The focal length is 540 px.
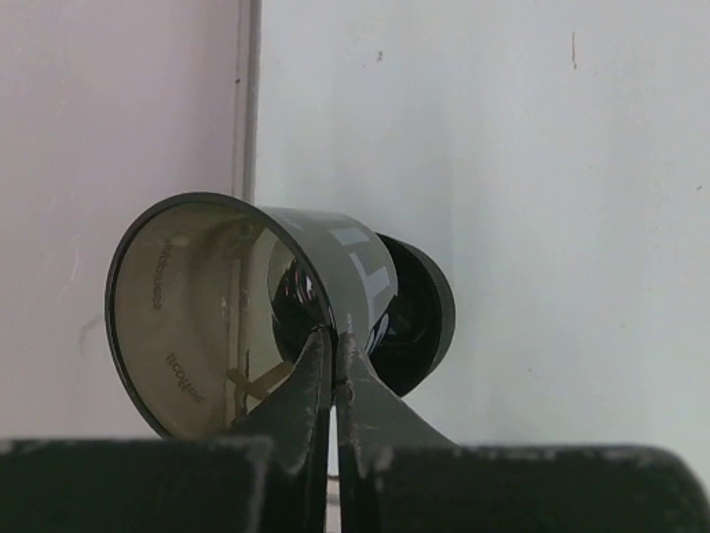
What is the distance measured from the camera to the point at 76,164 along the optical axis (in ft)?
1.068

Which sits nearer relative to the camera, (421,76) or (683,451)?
(683,451)

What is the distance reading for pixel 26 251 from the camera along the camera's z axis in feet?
0.965

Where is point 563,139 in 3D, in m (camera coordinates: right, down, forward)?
(0.143, -0.087, 0.373)

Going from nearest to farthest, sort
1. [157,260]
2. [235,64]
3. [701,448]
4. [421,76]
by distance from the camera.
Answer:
[157,260] < [701,448] < [421,76] < [235,64]

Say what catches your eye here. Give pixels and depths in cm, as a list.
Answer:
- takeout coffee (191, 316): 20.4 cm

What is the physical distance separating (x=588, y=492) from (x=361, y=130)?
0.401 meters

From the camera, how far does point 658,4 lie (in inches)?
14.14

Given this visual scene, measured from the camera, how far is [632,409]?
35.3cm

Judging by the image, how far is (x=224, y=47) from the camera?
0.464 metres

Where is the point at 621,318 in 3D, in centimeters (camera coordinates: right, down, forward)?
(17.6, 3.5, 35.7)

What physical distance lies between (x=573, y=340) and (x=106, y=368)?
1.031 ft

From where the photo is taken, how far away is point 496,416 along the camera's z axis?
0.378 m

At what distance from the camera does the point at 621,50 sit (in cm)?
36.5

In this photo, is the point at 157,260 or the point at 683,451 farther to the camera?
the point at 683,451

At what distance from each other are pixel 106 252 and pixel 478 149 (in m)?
0.266

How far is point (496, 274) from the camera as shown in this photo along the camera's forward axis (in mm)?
382

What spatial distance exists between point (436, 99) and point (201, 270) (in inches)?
10.14
